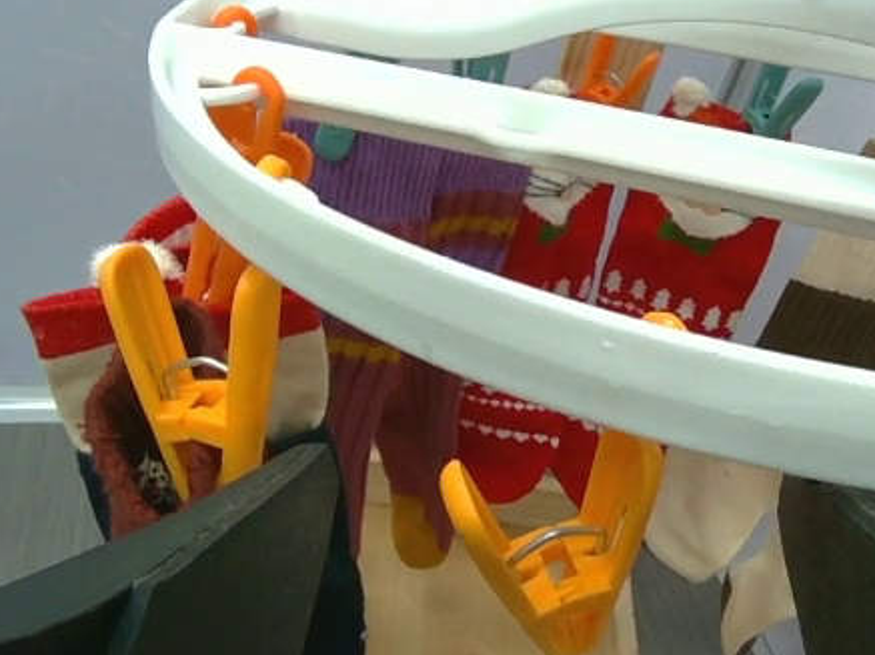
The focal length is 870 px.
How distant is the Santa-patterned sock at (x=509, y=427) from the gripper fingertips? It's 13.7 inches.
